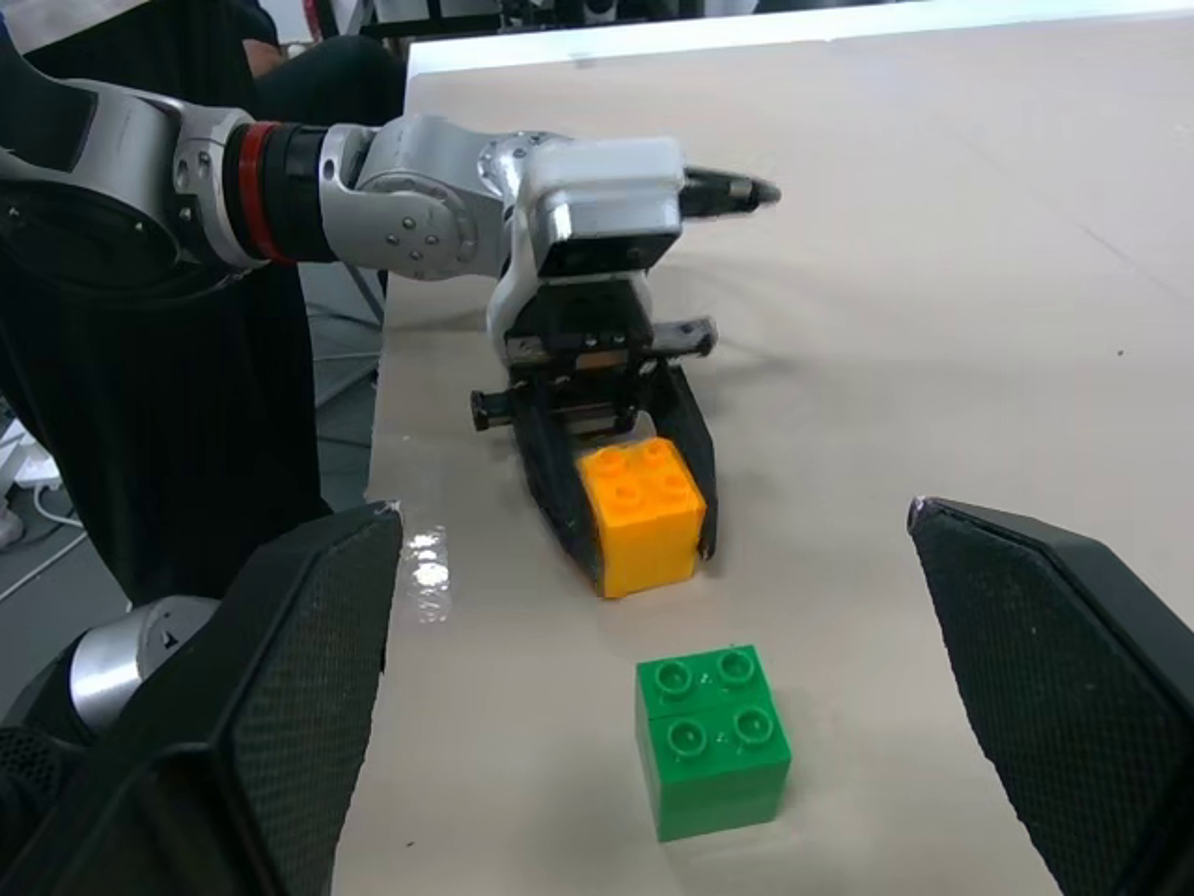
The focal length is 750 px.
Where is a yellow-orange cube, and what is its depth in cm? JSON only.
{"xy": [644, 495], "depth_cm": 22.2}
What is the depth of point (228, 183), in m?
0.29
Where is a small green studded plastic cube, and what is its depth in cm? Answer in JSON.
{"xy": [715, 751], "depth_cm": 16.3}
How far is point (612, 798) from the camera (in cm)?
19.4
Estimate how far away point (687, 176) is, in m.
0.25
